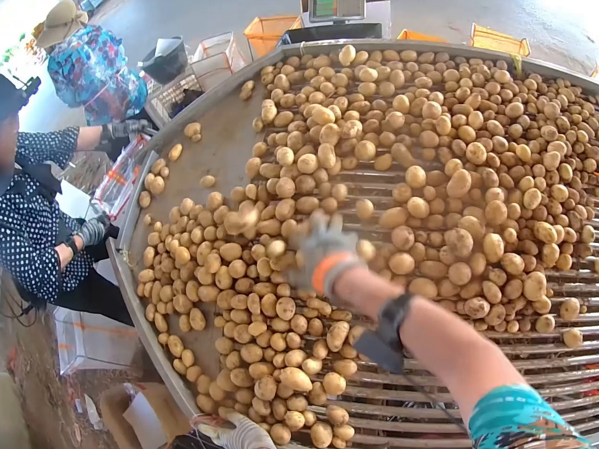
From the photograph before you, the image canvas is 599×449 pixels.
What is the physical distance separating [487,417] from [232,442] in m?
0.434

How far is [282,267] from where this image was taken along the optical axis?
53.0cm

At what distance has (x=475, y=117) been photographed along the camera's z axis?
53.9 cm

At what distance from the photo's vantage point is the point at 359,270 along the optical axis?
0.395 metres

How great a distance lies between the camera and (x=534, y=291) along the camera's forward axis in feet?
1.201

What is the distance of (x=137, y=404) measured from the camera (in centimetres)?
114.9

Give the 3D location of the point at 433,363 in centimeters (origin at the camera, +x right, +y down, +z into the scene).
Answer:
(14.2, 15.4, 26.9)

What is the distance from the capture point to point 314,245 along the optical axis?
47.9 cm

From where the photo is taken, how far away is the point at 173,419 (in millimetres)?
1012

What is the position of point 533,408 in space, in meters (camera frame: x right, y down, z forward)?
(0.177, 0.146, 0.139)

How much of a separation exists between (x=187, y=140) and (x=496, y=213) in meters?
0.820

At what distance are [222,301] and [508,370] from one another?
1.652 ft

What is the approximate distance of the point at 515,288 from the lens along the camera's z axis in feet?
1.294

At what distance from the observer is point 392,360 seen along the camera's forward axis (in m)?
0.318

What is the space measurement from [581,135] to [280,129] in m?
0.770

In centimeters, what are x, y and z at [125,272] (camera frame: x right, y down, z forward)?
(-48.1, 11.6, 68.5)

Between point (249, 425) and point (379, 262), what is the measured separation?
0.378 m
